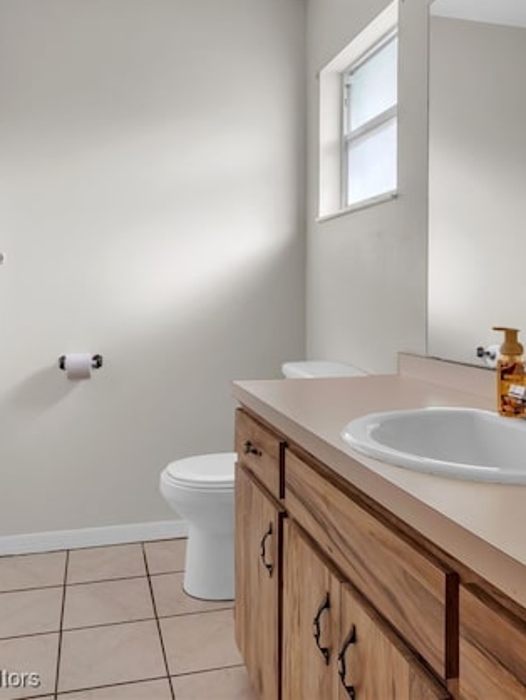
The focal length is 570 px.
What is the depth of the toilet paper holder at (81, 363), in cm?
246.3
